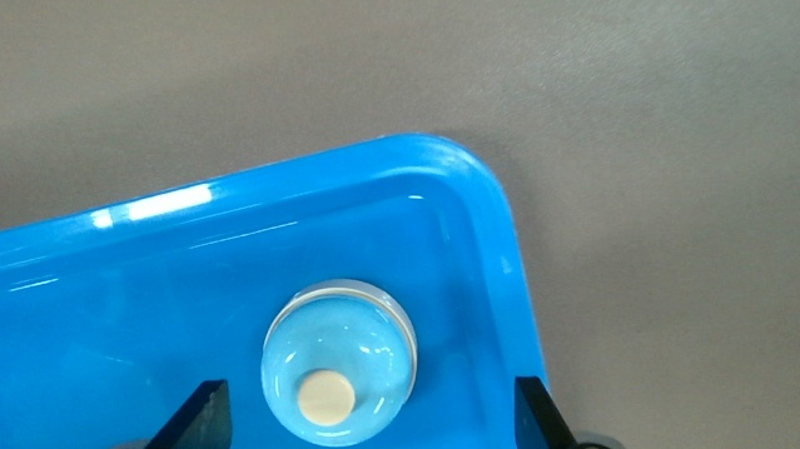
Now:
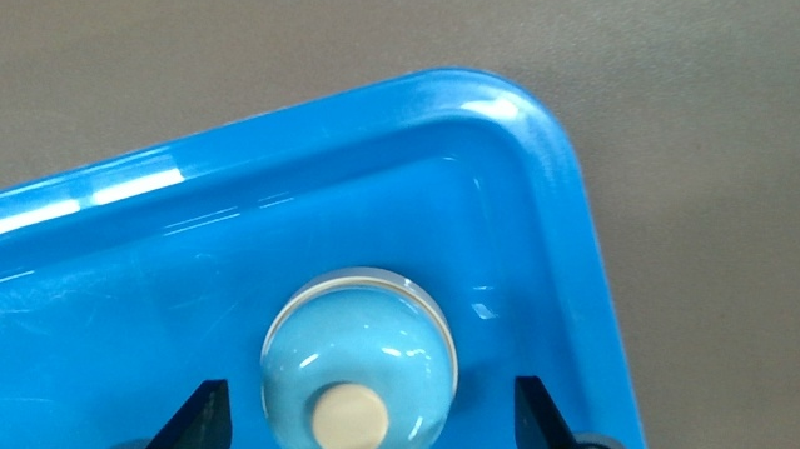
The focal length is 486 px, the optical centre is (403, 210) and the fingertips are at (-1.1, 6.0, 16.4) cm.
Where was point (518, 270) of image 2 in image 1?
[465, 287]
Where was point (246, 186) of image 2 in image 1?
[257, 215]
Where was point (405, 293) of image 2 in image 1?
[377, 302]
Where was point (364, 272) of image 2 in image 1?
[348, 283]
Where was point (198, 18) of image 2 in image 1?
[224, 78]
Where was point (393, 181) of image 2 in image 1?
[375, 212]
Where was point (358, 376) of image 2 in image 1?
[335, 365]
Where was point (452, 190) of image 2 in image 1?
[421, 221]
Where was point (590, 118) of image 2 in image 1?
[534, 167]
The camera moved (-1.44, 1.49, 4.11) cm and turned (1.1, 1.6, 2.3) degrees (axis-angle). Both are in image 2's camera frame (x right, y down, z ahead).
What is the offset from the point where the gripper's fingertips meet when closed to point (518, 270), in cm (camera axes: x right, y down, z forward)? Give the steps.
Same point in image 1: (465, 287)
Lens distortion: small
Without the rotation = (465, 287) rotated by (-1.1, -1.6, -2.3) degrees = (455, 294)
Shift in x = 455 - 518 = -63 px
Pixels from centre = 455 - 403 = 52 px
Depth = (focal length × move right - pixels from centre × move ahead) / shift = (486 × (-1.44) - 52 × 4.11) / (-63) = (-699.84 - 213.72) / (-63) = -913.56 / (-63) = 14.5 cm
Right of the camera = (x - centre x) × depth / focal length = (518 - 403) × 14.5 / 486 = 3.4 cm
Down from the camera = (y - centre y) × depth / focal length = (270 - 210) × 14.5 / 486 = 1.8 cm
From the fingertips = (right, down, depth) - fingertips = (3.4, 1.8, 14.5) - (-1.1, 6.0, 16.4) = (4.5, -4.2, -1.9) cm
If I closed now, would that point be between the fingertips? no
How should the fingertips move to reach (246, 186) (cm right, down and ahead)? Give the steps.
Same point in image 1: (257, 215)
Lens distortion: small
Without the rotation = (257, 215) rotated by (-1.1, -1.6, -2.3) degrees = (243, 231)
Shift in y = 231 - 186 = 45 px
Pixels from centre = 231 - 210 = 21 px
Depth = (focal length × move down - pixels from centre × move ahead) / shift = (486 × 1.49 - 21 × 4.11) / 45 = (724.14 - 86.31) / 45 = 637.83 / 45 = 14.2 cm
Right of the camera = (x - centre x) × depth / focal length = (246 - 403) × 14.2 / 486 = -4.6 cm
Down from the camera = (y - centre y) × depth / focal length = (186 - 210) × 14.2 / 486 = -0.7 cm
From the fingertips = (right, down, depth) - fingertips = (-4.6, -0.7, 14.2) - (-1.1, 6.0, 16.4) = (-3.5, -6.7, -2.2) cm
If I closed now, would that point be between the fingertips? no
